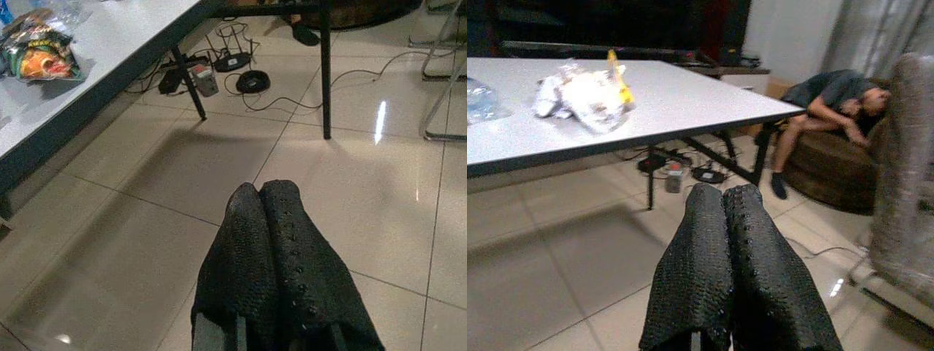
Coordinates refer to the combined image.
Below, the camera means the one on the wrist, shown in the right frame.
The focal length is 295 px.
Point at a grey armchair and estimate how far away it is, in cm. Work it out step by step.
Pixel: (905, 183)
Edges: (900, 57), (900, 288)
Size in pixels = 288 - 57 = 231 px
True size ≈ 58.4 cm
Distance = focal length * true size / size in pixels = 295 * 58.4 / 231 = 74.6 cm
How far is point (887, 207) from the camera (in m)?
0.76
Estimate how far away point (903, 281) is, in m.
0.74
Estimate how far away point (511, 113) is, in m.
0.50
